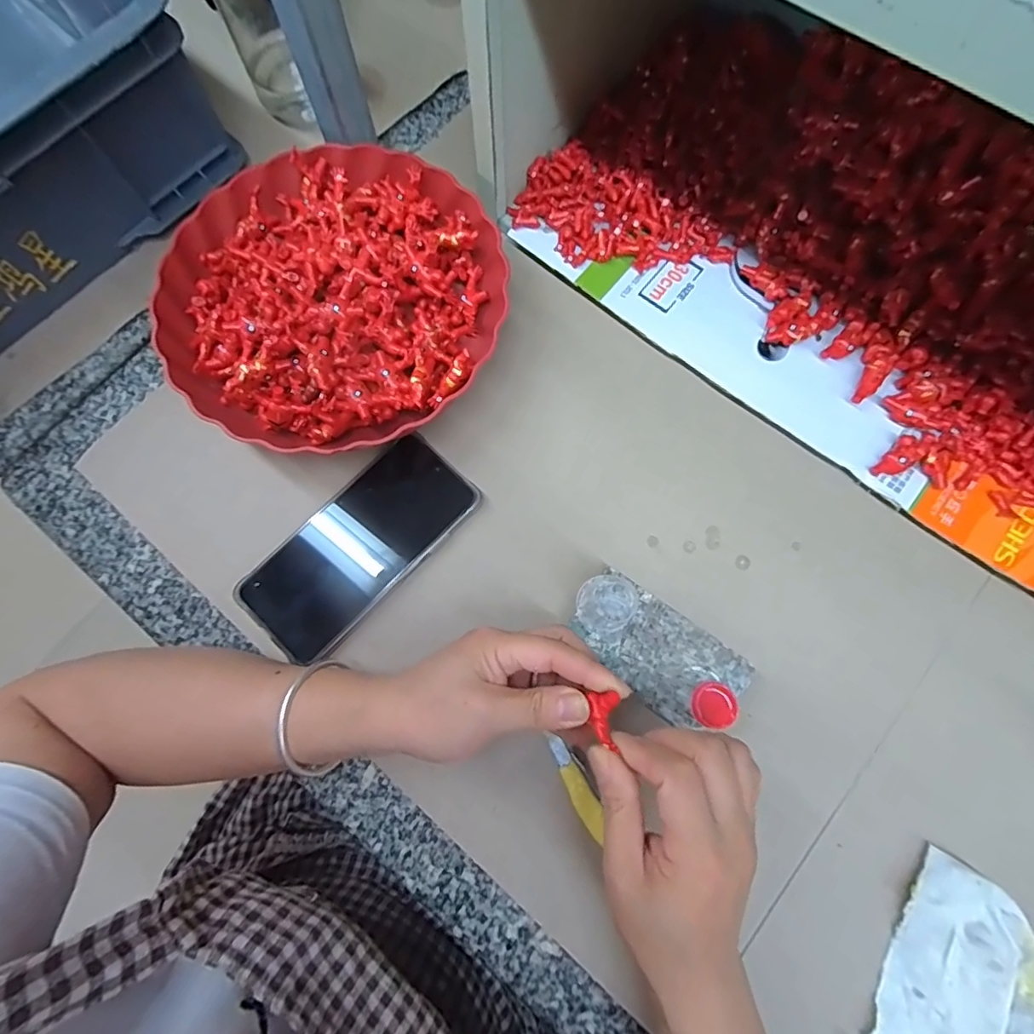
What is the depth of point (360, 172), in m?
0.358
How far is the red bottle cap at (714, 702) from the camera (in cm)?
32.5
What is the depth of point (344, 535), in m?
0.358
